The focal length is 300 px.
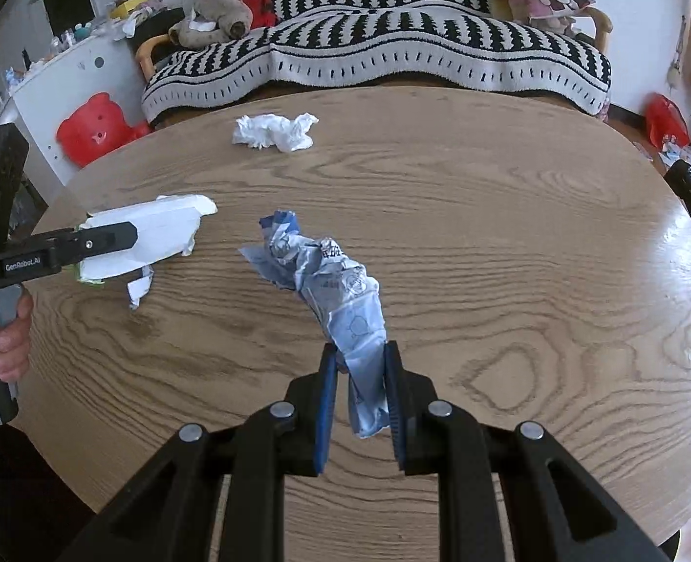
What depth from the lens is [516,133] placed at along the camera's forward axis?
0.265 metres

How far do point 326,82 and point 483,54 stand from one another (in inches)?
17.83

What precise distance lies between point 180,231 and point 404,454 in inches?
8.25

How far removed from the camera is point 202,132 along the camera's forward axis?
0.369 metres

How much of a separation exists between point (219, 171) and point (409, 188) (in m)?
0.205

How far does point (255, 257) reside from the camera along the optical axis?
0.158m

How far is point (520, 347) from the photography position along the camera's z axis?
0.490ft

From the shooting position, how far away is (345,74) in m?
0.704

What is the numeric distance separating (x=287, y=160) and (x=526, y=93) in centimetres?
78.1

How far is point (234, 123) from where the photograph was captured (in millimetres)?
359

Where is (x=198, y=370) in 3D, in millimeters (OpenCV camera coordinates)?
(-95, 58, 172)

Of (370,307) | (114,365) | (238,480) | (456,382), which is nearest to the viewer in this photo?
(238,480)

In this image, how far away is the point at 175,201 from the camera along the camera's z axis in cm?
19.5

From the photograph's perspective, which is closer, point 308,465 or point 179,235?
point 308,465

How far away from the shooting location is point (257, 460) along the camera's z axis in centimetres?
5.7

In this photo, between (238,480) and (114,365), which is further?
(114,365)

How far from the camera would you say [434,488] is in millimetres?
118

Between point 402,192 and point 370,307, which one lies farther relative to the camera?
point 402,192

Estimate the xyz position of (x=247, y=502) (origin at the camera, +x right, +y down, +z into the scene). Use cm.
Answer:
(-2.0, 4.3, 4.5)

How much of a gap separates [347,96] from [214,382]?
36.9cm

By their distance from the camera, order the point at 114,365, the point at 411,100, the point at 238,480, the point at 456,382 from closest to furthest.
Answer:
the point at 238,480 < the point at 456,382 < the point at 114,365 < the point at 411,100

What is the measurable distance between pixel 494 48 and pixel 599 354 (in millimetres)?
827

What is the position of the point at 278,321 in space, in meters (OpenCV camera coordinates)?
(-0.042, 0.025, 0.183)
